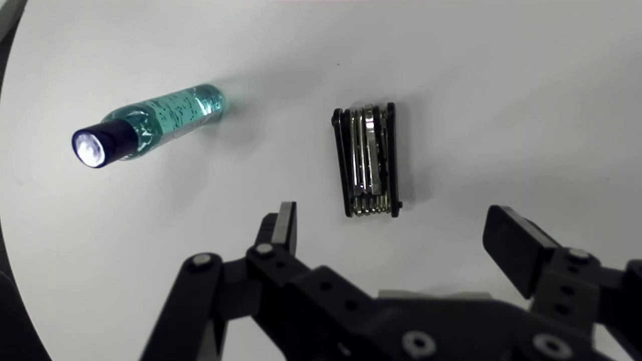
The real width of the teal bottle located at (160, 121) is roughly 1.2 in.
The photo places the teal bottle located at (160, 121) at a depth of 8.7 in.
